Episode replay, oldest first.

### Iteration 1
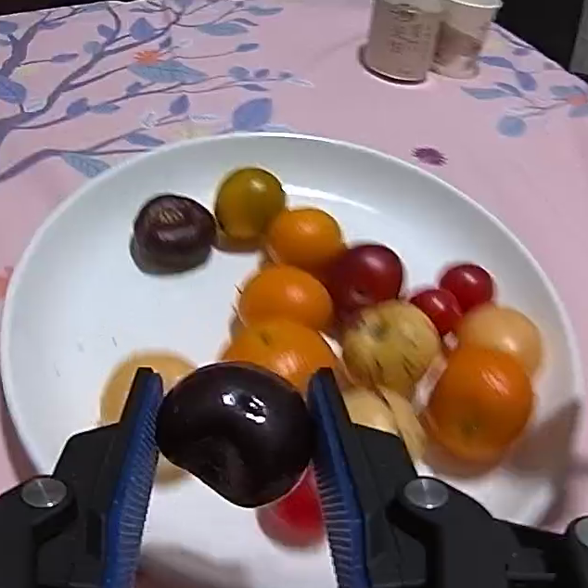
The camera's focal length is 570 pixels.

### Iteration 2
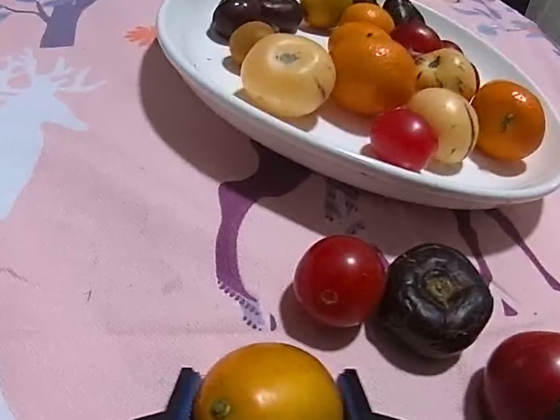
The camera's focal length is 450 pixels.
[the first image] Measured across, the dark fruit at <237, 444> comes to 0.031 m.
